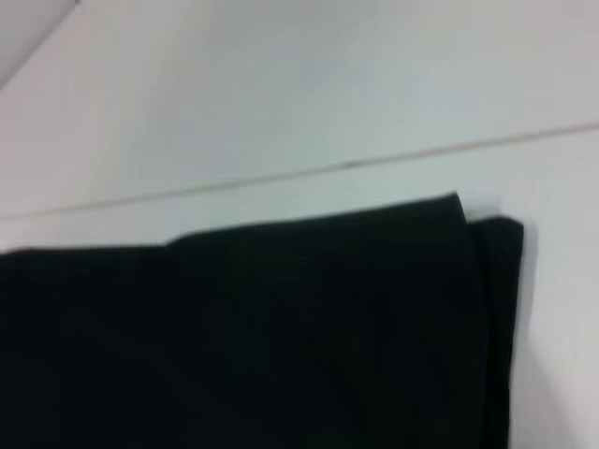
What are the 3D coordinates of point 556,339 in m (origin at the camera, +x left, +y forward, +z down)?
(-0.113, 0.257, 0.051)

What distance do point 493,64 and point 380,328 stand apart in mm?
230

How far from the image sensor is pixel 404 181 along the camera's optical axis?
0.371m

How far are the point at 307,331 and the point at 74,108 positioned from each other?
0.542 metres

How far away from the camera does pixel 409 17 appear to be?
0.510 m

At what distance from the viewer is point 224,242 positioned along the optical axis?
395 mm

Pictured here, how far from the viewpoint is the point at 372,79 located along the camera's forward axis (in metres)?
0.469

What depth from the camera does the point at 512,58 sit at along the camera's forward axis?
408 millimetres

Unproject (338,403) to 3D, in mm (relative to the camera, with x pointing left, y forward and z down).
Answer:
(-16, 277, 87)

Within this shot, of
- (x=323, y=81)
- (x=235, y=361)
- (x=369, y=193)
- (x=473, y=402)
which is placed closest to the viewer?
(x=473, y=402)

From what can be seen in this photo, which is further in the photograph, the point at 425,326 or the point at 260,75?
the point at 260,75

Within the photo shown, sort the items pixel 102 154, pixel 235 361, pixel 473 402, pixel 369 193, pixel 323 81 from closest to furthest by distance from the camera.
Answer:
pixel 473 402
pixel 235 361
pixel 369 193
pixel 323 81
pixel 102 154

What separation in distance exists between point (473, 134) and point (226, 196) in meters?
0.191

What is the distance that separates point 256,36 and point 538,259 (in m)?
0.441

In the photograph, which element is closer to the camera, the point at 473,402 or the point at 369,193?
the point at 473,402

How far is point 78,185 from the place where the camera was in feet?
1.882

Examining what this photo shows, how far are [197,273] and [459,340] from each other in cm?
18.7

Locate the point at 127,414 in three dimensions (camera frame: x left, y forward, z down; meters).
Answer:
(0.104, 0.336, 0.111)

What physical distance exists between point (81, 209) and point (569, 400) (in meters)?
0.449

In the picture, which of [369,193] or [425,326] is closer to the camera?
[425,326]

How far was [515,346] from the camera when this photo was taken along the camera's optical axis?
0.264 metres

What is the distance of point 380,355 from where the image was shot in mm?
284

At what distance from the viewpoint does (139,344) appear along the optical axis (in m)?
0.370
